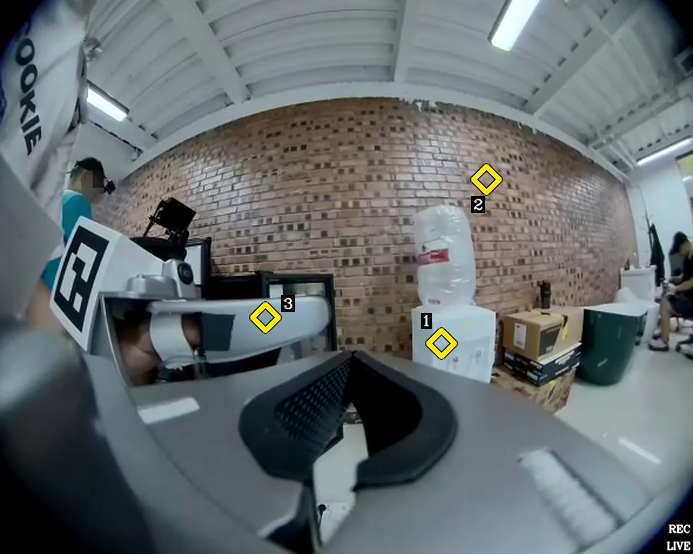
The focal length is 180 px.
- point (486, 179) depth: 0.983m.
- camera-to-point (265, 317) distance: 0.091m.
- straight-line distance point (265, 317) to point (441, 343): 0.692m.
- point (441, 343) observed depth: 0.605m.
